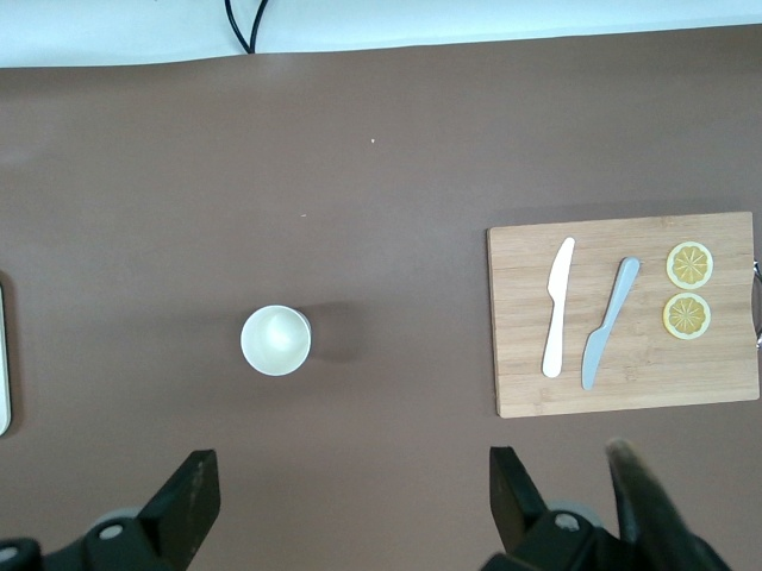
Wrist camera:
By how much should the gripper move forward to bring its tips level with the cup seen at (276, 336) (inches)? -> 16.3 inches
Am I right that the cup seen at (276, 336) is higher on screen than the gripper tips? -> Yes
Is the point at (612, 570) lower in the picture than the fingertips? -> Yes
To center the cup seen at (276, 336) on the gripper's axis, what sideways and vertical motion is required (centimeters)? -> Left 12.0 centimeters and down 5.0 centimeters
